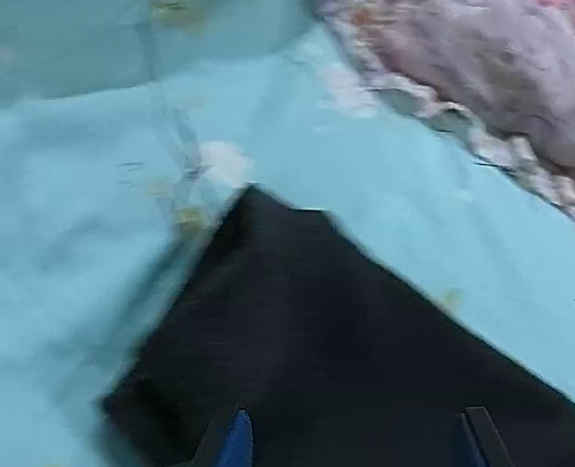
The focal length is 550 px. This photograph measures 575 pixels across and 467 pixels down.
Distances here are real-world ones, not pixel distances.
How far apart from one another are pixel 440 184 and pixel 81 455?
29.0cm

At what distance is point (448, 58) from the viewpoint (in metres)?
0.438

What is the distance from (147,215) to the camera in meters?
0.232

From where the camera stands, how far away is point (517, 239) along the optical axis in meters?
0.377

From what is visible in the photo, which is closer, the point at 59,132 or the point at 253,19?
the point at 59,132

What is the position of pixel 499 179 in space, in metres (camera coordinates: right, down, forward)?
(0.165, -0.045, 0.416)

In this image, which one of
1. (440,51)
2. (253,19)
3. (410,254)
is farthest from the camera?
(440,51)

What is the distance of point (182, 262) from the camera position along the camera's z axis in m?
0.228

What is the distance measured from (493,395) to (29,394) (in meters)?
0.194

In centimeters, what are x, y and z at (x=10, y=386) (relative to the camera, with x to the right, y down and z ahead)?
(-9.2, 4.7, 16.2)

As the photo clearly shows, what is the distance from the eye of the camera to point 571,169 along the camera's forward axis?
46.7cm

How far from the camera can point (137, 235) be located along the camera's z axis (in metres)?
0.223

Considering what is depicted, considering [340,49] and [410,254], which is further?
[340,49]

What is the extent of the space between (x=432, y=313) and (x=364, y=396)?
59 millimetres

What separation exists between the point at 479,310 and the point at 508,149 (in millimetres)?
193

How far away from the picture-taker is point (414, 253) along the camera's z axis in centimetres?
31.4

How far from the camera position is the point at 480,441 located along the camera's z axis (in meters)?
0.092

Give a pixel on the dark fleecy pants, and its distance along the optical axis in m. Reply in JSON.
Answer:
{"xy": [363, 374], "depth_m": 0.210}
